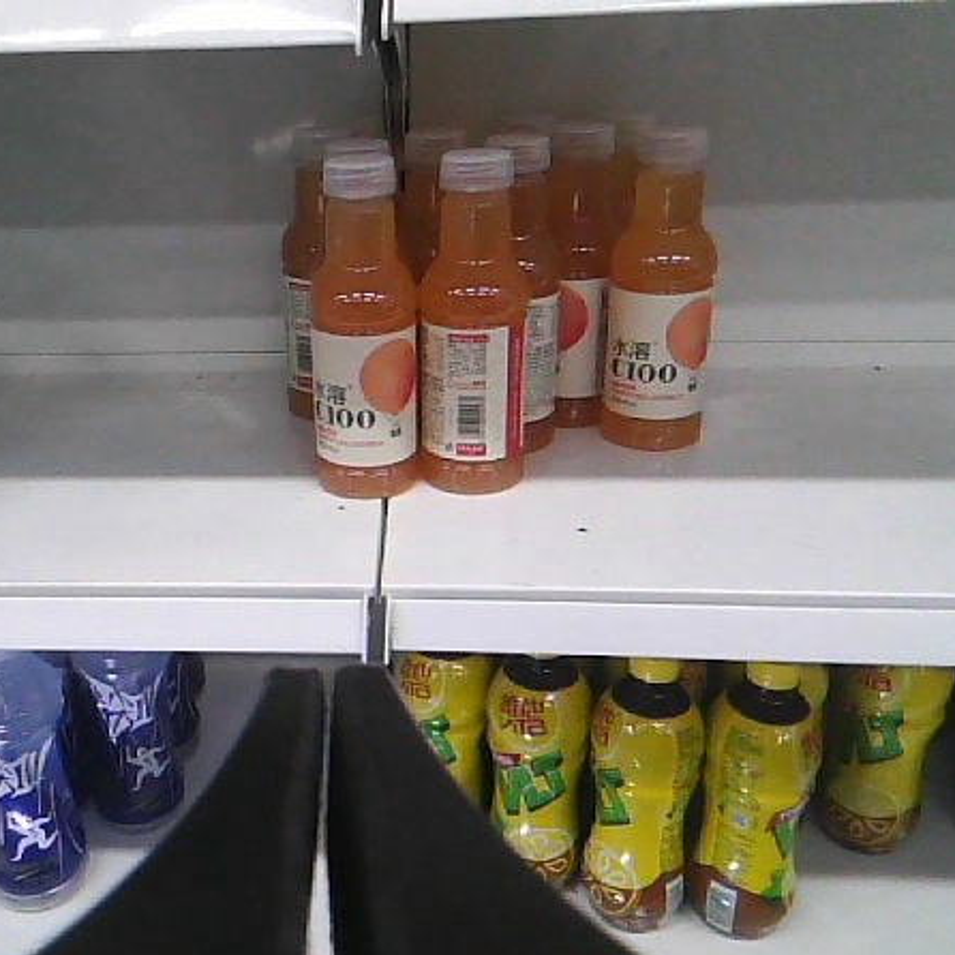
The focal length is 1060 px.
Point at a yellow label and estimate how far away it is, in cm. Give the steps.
Pixel: (645, 761)
Edges: (595, 789), (689, 802)
Size in the image = sqrt((689 - 595)^2 + (802 - 789)^2) = 95 px
Actual size ≈ 5.6 cm
Distance from the camera = focal length * actual size / size in the image = 1060 * 5.6 / 95 = 62.5 cm
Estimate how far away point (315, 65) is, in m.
0.763
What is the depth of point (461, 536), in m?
0.594
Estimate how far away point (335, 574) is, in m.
0.564
